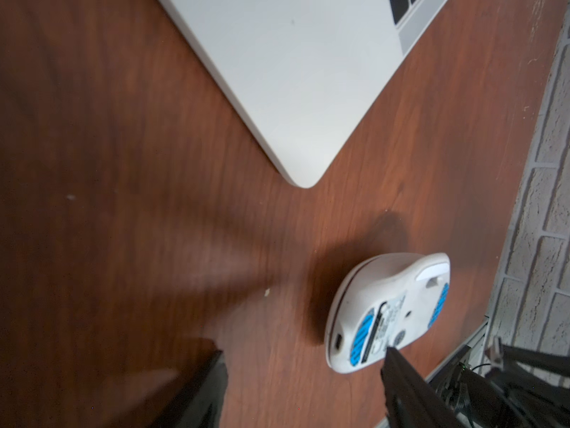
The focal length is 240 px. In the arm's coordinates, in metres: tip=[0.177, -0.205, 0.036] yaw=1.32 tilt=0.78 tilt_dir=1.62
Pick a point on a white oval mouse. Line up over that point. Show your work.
White oval mouse: at (392, 293)
Going straight down, the gripper lands at: (272, 324)
Gap right in the picture: about 0.057 m
Gap up in the picture: about 0.004 m
Picture right, in the arm's axes = (cos(yaw), sin(yaw)) = (cos(1.32), sin(1.32)) = (0.248, 0.969)
Picture up, in the arm's axes = (-sin(yaw), cos(yaw)) = (-0.969, 0.248)
Move = gap right * picture right + gap up * picture up = 0.057 * (0.248, 0.969) + 0.004 * (-0.969, 0.248) = (0.010, 0.056) m
Target = tip + move = (0.177, -0.205) + (0.010, 0.056) = (0.187, -0.149) m
Length of the move = sqrt(0.010^2 + 0.056^2) = 0.057 m
Lined up before the move (within 0.02 m)? 0.057 >= 0.02, so no
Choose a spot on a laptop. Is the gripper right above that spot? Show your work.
Laptop: at (301, 63)
Going straight down, the gripper lands at: (272, 324)
Gap right in the picture: about 0.015 m
Gap up in the picture: about 0.104 m
Picture right, in the arm's axes = (cos(yaw), sin(yaw)) = (cos(1.32), sin(1.32)) = (0.248, 0.969)
Picture up, in the arm's axes = (-sin(yaw), cos(yaw)) = (-0.969, 0.248)
Move = gap right * picture right + gap up * picture up = 0.015 * (0.248, 0.969) + 0.104 * (-0.969, 0.248) = (-0.097, 0.040) m
Target = tip + move = (0.177, -0.205) + (-0.097, 0.040) = (0.080, -0.165) m
Length of the move = sqrt((-0.097)^2 + 0.040^2) = 0.105 m
Lined up (within 0.02 m)? 0.105 >= 0.02, so no
